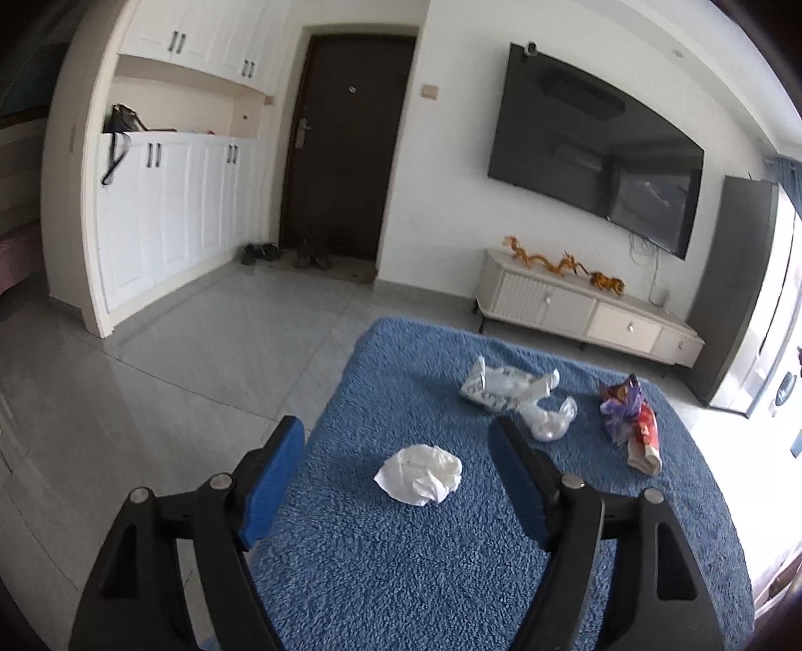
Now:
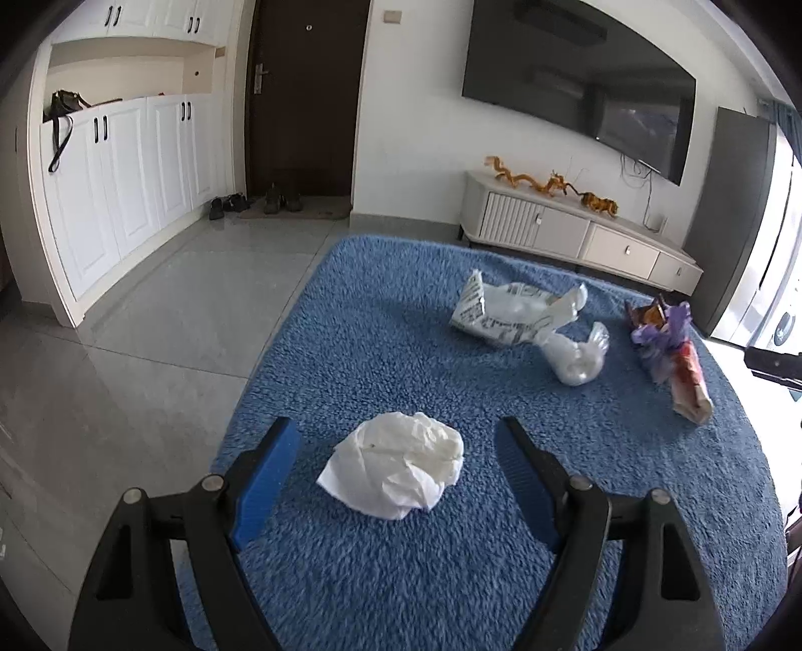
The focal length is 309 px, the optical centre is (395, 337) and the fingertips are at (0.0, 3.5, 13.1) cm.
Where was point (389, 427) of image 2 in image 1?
[418, 452]
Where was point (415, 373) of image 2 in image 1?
[433, 424]
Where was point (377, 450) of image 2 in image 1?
[410, 464]
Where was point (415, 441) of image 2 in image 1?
[433, 461]
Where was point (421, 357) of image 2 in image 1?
[438, 415]
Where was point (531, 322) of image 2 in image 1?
[516, 396]
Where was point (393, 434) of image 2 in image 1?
[420, 456]
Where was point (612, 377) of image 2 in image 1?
[578, 437]
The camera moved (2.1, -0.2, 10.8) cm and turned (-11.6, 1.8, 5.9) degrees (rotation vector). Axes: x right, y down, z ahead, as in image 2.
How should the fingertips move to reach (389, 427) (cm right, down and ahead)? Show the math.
In image 1: (418, 452)
Lens distortion: too large to triangulate
Depth: about 14.3 cm
Right of the camera = (x - centre x) * depth / focal length = (389 - 395) * 14.3 / 309 = -0.3 cm
Down from the camera = (y - centre y) * depth / focal length = (427 - 337) * 14.3 / 309 = 4.2 cm
Offset = (right, down, depth) - fingertips = (-0.3, 4.2, 14.3) - (0.0, 3.5, 13.1) = (-0.3, 0.7, 1.2) cm
Is that point where the fingertips would close? maybe
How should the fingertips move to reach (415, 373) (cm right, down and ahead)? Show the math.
In image 1: (433, 424)
Lens distortion: too large to triangulate
Depth: about 21.1 cm
Right of the camera = (x - centre x) * depth / focal length = (415 - 395) * 21.1 / 309 = 1.4 cm
Down from the camera = (y - centre y) * depth / focal length = (373 - 337) * 21.1 / 309 = 2.5 cm
Offset = (right, down, depth) - fingertips = (1.4, 2.5, 21.1) - (0.0, 3.5, 13.1) = (1.4, -1.0, 8.0) cm
Is that point where the fingertips would close? no
